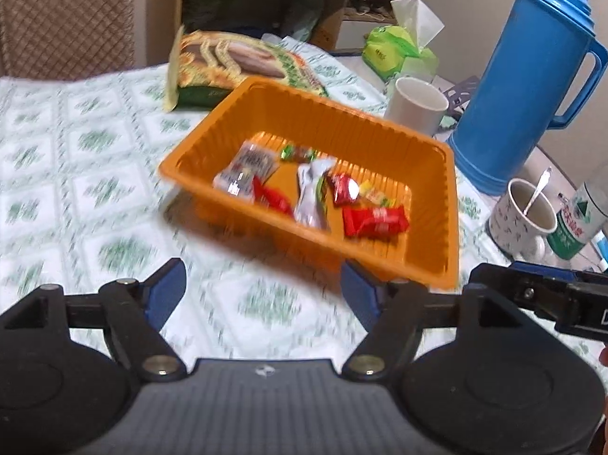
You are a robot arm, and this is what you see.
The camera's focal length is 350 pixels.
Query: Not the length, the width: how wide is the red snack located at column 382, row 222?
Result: 3.0 cm
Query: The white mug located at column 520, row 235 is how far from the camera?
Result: 32.9 cm
